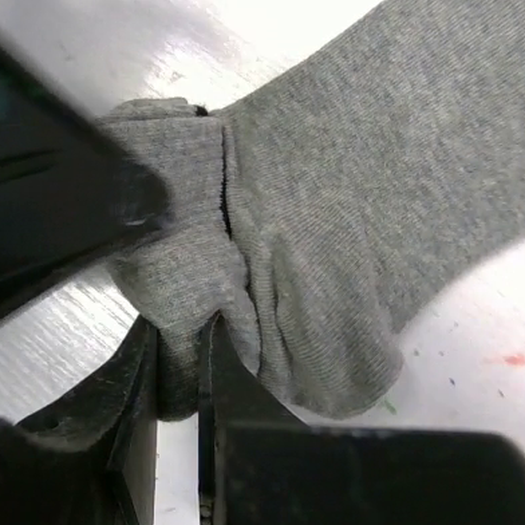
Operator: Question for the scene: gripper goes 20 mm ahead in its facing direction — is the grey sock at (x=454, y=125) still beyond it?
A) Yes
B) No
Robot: A)
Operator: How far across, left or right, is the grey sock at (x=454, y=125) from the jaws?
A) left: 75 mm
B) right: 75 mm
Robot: B)
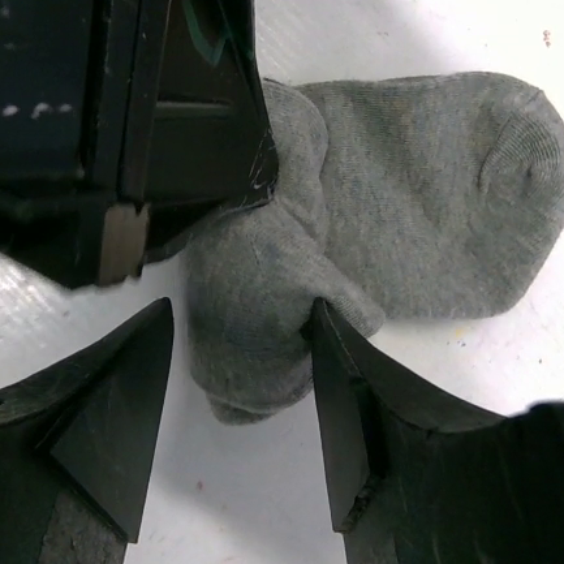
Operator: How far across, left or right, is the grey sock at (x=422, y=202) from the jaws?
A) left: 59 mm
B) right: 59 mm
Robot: B)
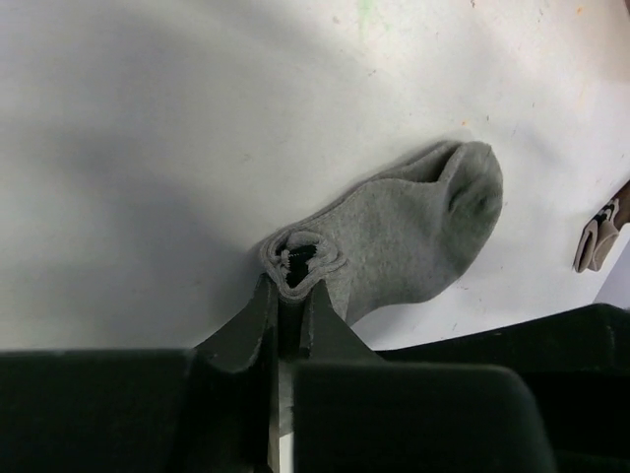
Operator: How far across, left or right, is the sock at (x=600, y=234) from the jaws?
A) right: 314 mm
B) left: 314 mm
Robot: A)
